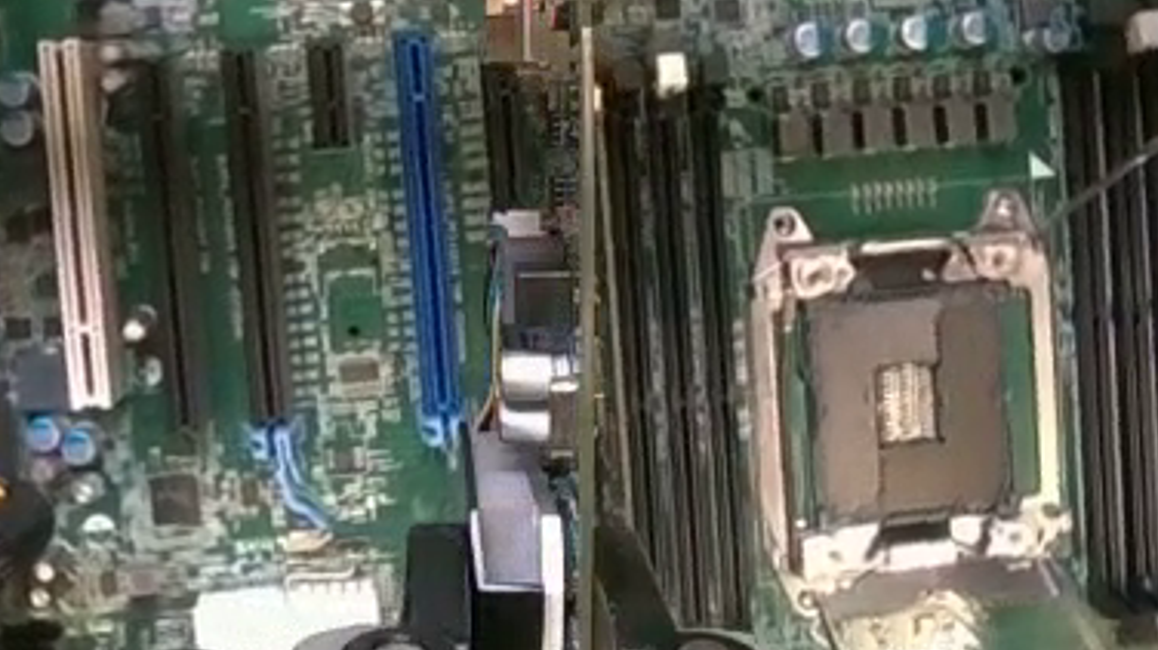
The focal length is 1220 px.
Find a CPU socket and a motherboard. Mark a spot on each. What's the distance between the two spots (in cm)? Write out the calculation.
CPU socket: at (903, 352), depth ~ 29.8 cm
Motherboard: at (860, 75), depth ~ 29.7 cm
Difference in the image plane ~ 6.9 cm
Depth difference = 29.8 - 29.7 = 0.1 cm
Total distance = sqrt(difference in the image plane**2 + depth difference**2) = sqrt(6.9**2 + 0.1**2) = 6.9 cm
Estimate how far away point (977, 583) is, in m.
0.295
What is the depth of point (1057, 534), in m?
0.302
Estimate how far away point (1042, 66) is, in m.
0.299
